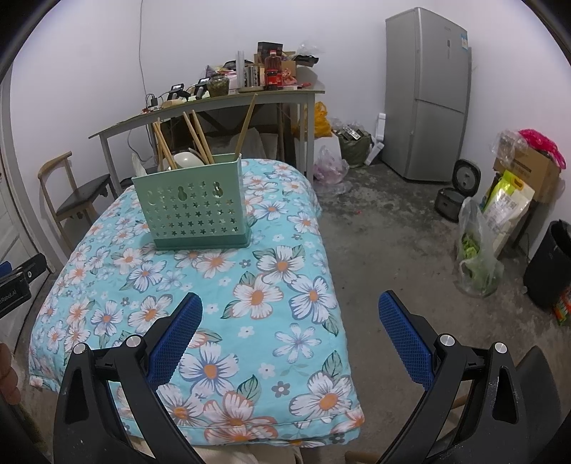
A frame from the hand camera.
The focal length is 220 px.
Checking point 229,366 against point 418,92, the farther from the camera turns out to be point 418,92.
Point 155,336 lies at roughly 0.068 m from the camera.
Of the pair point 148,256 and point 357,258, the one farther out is point 357,258.
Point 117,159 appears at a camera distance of 1.413 m.
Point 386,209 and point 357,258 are 0.540 m apart.
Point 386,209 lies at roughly 1.348 m from the camera.
